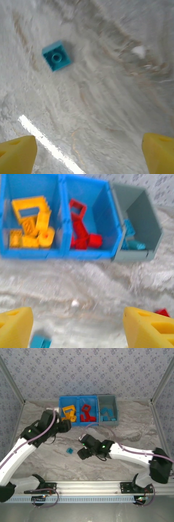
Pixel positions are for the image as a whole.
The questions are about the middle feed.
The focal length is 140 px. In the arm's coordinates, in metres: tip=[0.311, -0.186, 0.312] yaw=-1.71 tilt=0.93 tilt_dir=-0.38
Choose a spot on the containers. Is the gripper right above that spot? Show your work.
Containers: pixel (30, 253)
Where the gripper would land: (41, 324)
Gap right in the picture ≈ -0.048 m
Gap up in the picture ≈ 0.159 m
Picture right, in the arm's axes = (cos(yaw), sin(yaw)) = (cos(-1.71), sin(-1.71)) = (-0.139, -0.990)
Picture up, in the arm's axes = (-sin(yaw), cos(yaw)) = (0.990, -0.139)
Move = gap right × picture right + gap up × picture up = -0.048 × (-0.139, -0.990) + 0.159 × (0.990, -0.139) = (0.164, 0.025) m
Goal = tip + move = (0.311, -0.186) + (0.164, 0.025) = (0.475, -0.161) m
Length of the move = √(0.164² + 0.025²) = 0.166 m
Lined up (within 0.02 m)? 0.166 ≥ 0.02, so no
